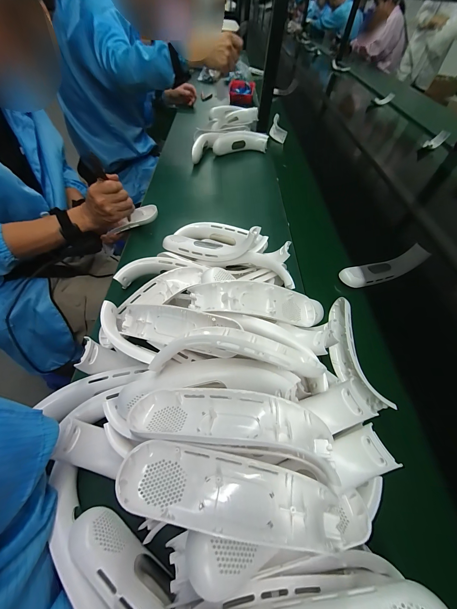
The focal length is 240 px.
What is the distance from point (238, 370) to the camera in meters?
0.28

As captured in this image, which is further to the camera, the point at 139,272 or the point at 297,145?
the point at 297,145

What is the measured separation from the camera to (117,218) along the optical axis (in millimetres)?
512

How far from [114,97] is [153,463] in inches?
45.81

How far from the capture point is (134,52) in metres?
0.68

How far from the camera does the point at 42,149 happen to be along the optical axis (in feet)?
1.92

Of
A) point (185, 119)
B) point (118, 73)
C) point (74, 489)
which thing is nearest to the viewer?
point (74, 489)

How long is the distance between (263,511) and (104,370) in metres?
0.25

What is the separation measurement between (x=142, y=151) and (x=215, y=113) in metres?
0.37

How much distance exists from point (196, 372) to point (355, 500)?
21.6 centimetres

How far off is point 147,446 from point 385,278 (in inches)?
22.35

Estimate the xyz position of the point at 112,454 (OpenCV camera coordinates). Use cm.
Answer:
(-13.7, 17.7, 28.6)

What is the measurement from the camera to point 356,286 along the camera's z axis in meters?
0.52

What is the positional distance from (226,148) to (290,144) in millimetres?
414

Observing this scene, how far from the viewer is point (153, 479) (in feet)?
0.68

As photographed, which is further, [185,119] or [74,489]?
[185,119]

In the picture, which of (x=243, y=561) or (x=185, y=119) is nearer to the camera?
(x=243, y=561)

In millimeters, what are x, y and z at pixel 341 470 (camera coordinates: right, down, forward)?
(114, 167, 245)

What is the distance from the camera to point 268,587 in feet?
0.65

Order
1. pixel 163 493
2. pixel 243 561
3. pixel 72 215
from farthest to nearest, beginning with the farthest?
pixel 72 215 > pixel 163 493 > pixel 243 561

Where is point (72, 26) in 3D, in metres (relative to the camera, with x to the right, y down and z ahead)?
(-0.475, -0.847, 0.740)

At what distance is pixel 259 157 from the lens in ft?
2.95

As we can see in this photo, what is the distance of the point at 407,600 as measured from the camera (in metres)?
0.18
